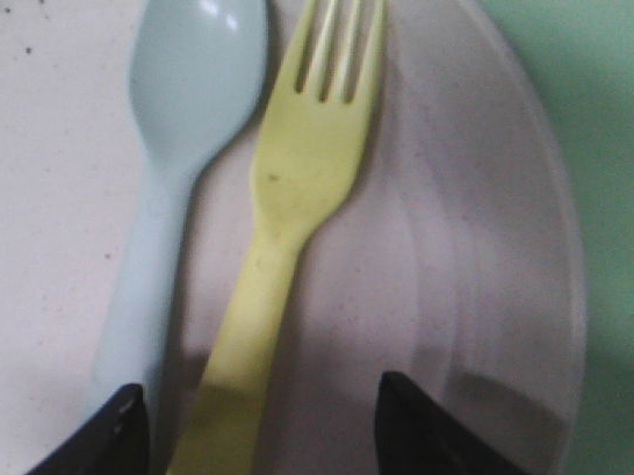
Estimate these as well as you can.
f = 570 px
(1) If the photo is rotated 180 degrees, on which side of the yellow fork at x=315, y=127 does the pale blue spoon at x=199, y=63 appear, left or right?
Solution: right
(2) Making a two-panel strip of the yellow fork at x=315, y=127 and the pale blue spoon at x=199, y=63 arranged as they are in the photo, which panel goes on the right, the yellow fork at x=315, y=127 or the pale blue spoon at x=199, y=63?
Solution: the yellow fork
(3) Measuring sideways from the plate at x=441, y=278, which edge of the frame, right or left, could a ruler reach only in the longest distance?
Solution: left
